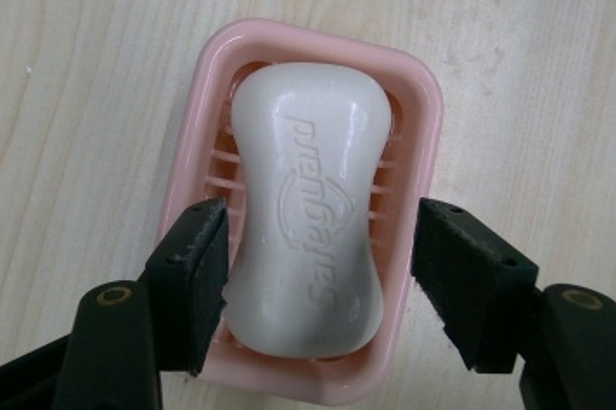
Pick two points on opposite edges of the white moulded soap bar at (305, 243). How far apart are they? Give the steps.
True span ≈ 9.0 cm
Opposite edges: (301, 358), (312, 62)
Apparent span = √((312 − 301)² + (358 − 62)²) = 296 px
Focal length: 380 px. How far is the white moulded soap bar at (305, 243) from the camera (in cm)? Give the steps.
Distance = focal length × true span / apparent span = 380 × 9.0 / 296 = 11.6 cm
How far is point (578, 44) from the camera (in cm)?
16.2
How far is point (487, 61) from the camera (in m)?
0.159
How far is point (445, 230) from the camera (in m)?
0.085
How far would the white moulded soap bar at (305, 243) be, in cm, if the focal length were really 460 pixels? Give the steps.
Distance = focal length × true span / apparent span = 460 × 9.0 / 296 = 14.0 cm
